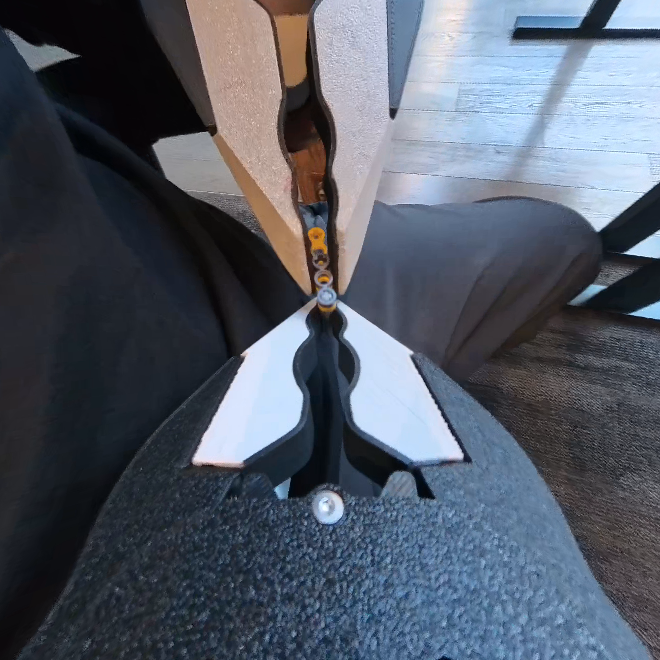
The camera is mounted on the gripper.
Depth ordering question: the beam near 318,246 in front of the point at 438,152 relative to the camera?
yes

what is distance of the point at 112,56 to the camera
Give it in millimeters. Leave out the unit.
187

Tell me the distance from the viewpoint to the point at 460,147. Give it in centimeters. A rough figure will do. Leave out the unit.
100

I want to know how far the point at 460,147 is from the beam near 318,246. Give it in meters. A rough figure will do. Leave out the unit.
1.19

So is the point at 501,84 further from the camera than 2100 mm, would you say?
no

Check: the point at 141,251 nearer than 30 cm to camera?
yes

